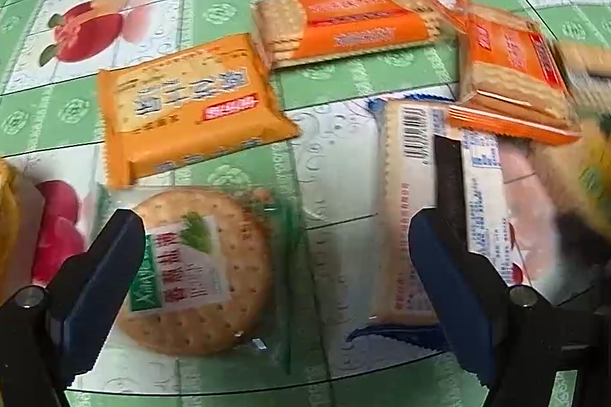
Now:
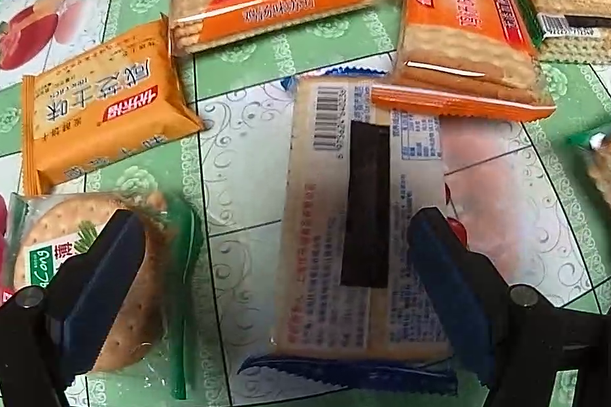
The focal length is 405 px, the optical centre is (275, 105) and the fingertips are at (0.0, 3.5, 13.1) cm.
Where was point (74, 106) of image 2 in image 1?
[168, 104]
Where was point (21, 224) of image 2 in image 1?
[102, 213]
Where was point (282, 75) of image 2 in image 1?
[361, 94]
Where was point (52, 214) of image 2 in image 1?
[150, 204]
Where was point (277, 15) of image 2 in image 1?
[363, 42]
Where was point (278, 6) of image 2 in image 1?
[364, 34]
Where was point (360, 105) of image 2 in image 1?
[438, 123]
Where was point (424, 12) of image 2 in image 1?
[483, 53]
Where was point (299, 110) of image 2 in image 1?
[390, 124]
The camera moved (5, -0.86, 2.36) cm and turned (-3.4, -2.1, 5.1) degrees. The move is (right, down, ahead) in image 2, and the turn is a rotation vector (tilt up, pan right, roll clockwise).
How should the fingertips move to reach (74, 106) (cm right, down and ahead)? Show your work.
Match in image 1: (168, 104)
Lens distortion: too large to triangulate
Depth by eye ≈ 17.9 cm
Right of the camera ≈ -9.7 cm
Down from the camera ≈ 0.1 cm
Offset = (right, down, depth) − fingertips = (-9.7, 0.1, 17.9) − (0.0, 3.5, 13.1) = (-9.7, -3.4, 4.8) cm
Between the fingers? no
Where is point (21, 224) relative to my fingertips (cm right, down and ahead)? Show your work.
Match in image 1: (102, 213)
Lens distortion: too large to triangulate
Depth by eye ≈ 15.2 cm
Right of the camera ≈ -11.6 cm
Down from the camera ≈ 5.4 cm
Offset = (right, down, depth) − fingertips = (-11.6, 5.4, 15.2) − (0.0, 3.5, 13.1) = (-11.6, 1.9, 2.1) cm
Between the fingers? no
